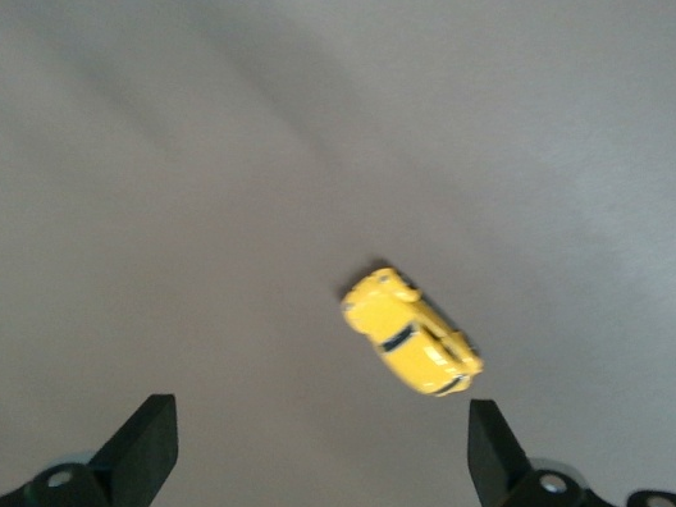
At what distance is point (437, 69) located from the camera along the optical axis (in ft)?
0.93

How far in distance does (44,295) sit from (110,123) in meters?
0.15

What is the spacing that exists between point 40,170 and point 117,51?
103mm

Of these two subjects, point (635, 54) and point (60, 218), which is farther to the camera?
point (60, 218)

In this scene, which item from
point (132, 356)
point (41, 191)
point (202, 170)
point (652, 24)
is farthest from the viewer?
point (132, 356)

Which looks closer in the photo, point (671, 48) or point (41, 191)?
point (671, 48)

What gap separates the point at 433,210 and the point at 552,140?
82mm

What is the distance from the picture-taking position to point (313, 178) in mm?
318

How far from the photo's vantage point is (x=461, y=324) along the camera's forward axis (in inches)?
13.57

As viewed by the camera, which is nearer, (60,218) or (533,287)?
(533,287)

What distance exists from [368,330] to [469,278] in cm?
7.6

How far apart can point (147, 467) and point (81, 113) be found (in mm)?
266

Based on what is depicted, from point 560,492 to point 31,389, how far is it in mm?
443

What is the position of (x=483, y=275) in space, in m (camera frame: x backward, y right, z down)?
(-0.329, 0.097, 0.015)

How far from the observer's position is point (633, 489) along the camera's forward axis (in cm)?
38.1

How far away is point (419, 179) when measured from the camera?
0.31m

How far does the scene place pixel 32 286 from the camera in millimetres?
380

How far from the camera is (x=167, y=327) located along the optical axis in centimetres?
37.8

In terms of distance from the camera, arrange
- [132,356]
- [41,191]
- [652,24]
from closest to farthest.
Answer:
1. [652,24]
2. [41,191]
3. [132,356]

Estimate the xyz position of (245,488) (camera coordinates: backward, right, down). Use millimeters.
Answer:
(-433, -79, 202)

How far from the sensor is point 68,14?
0.981 ft

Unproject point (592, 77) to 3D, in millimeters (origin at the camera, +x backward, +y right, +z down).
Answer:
(-273, 145, -100)

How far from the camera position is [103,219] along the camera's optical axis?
0.35m
